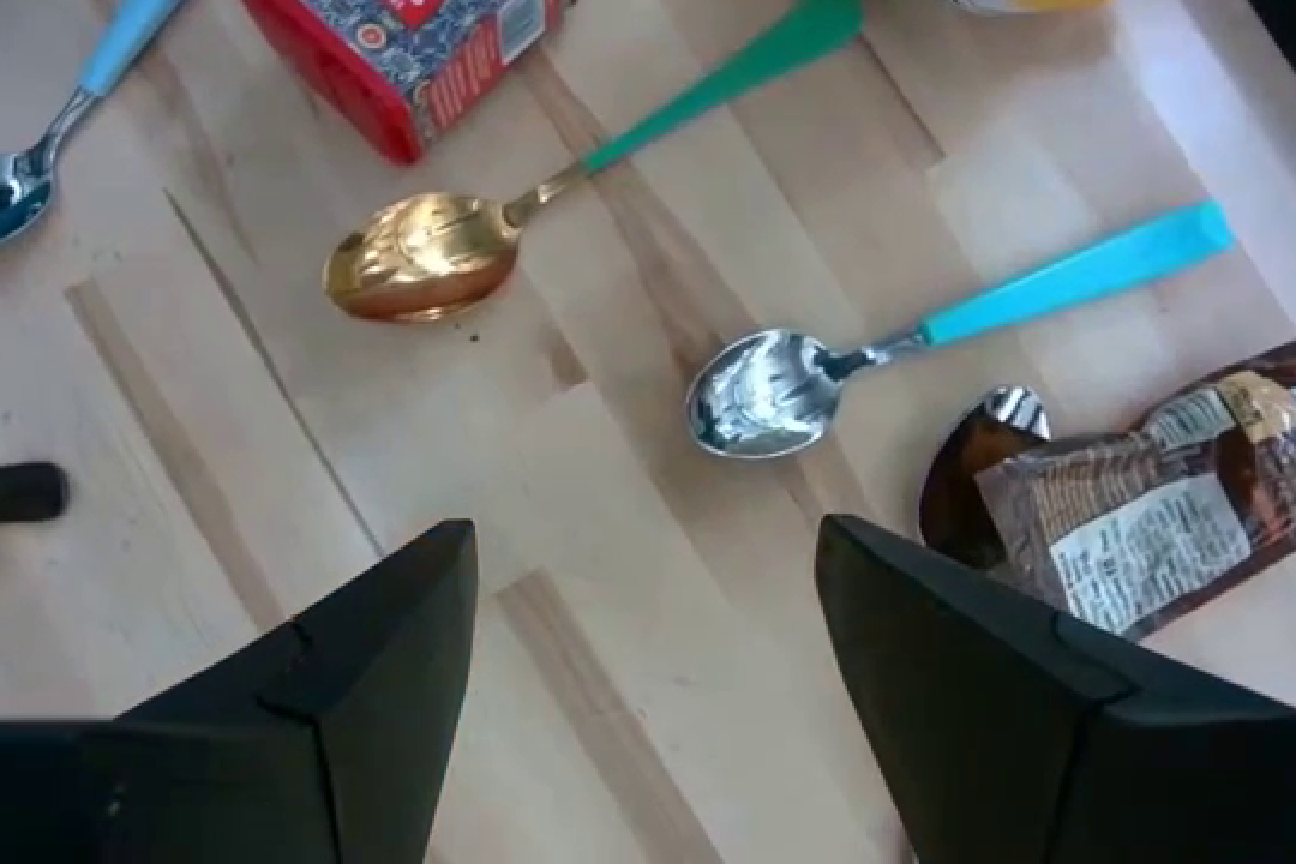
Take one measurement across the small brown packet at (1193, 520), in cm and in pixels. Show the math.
Physical size ≈ 6.1 cm
Endpoints: (1149, 413), (1223, 590)
Size in pixels = √((1223 − 1149)² + (590 − 413)²) = 192 px
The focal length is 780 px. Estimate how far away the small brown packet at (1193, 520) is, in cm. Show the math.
Distance = focal length × physical size ÷ size in pixels = 780 × 6.1 ÷ 192 = 24.8 cm
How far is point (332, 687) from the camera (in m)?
0.063
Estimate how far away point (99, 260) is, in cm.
25.0
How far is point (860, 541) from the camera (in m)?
0.103
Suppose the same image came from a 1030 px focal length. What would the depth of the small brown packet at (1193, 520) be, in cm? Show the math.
Distance = focal length × physical size ÷ size in pixels = 1030 × 6.1 ÷ 192 = 32.7 cm
